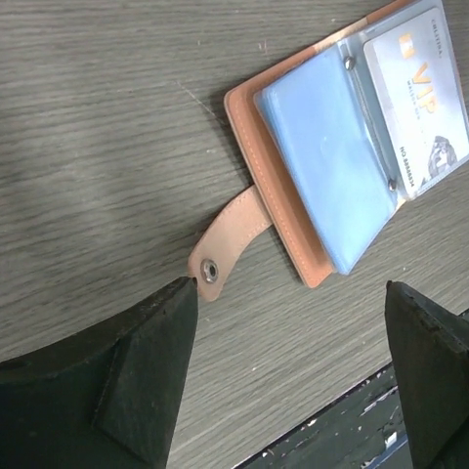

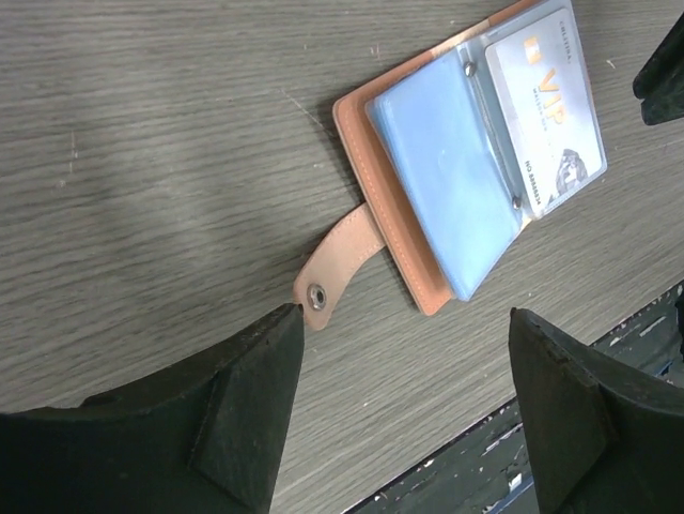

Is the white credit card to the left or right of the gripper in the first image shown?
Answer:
Right
